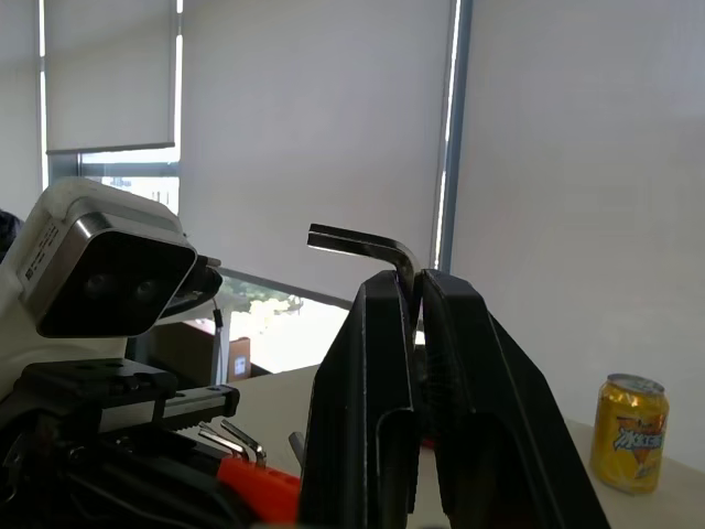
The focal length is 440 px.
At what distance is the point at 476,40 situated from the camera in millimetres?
805

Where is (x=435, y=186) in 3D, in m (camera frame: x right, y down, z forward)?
(0.176, -0.152, 0.871)

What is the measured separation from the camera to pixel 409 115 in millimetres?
890

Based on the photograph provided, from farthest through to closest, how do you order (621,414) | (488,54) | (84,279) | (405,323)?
(488,54) > (621,414) > (84,279) > (405,323)

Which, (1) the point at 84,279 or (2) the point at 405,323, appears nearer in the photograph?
(2) the point at 405,323

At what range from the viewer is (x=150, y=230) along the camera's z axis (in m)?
0.129

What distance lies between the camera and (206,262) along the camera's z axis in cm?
17.2

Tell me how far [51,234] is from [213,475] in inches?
3.11

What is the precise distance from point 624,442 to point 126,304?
1.682 ft

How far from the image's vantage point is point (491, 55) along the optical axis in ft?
2.602

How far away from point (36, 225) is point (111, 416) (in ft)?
0.191

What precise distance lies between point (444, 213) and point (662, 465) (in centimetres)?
52.3

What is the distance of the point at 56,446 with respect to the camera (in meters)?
0.110

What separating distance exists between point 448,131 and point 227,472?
0.826 metres

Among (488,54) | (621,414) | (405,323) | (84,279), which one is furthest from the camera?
(488,54)

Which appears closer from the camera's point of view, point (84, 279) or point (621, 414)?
point (84, 279)

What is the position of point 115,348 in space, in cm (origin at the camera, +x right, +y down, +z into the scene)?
(-8.1, 3.0, 15.0)

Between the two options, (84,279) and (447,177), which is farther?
(447,177)

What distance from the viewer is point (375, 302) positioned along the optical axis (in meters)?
0.078

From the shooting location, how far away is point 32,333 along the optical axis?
128 millimetres

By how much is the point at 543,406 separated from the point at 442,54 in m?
0.902

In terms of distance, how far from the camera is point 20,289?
122 mm

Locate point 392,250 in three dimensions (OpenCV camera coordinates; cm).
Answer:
(1.0, -0.3, 10.1)
